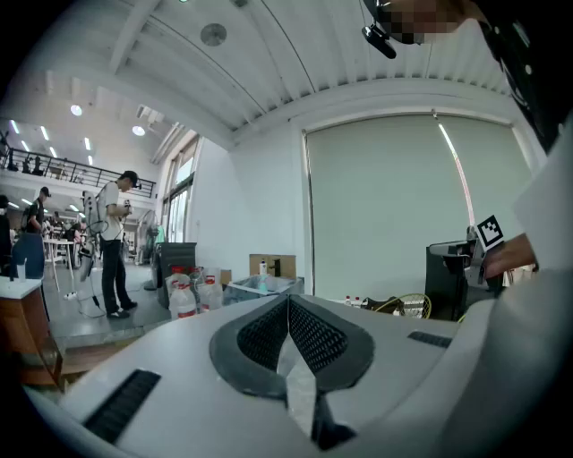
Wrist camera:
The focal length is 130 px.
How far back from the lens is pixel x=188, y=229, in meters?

Around 2.368 m

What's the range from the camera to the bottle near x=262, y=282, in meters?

Around 1.276 m

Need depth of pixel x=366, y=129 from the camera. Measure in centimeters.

Around 125.3 cm

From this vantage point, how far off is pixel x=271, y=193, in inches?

Around 59.8 in

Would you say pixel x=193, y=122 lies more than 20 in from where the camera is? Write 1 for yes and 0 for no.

1

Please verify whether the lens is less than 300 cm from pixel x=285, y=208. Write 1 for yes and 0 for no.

1

